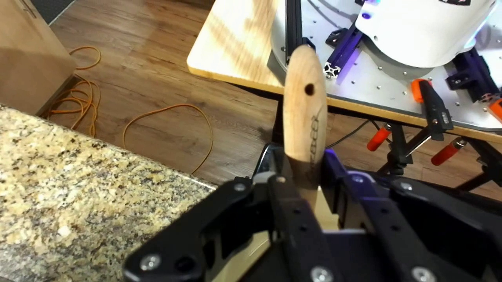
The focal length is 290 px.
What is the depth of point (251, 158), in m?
1.386
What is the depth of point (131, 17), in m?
1.792
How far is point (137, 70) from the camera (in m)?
1.600
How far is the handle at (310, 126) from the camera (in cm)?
14.8
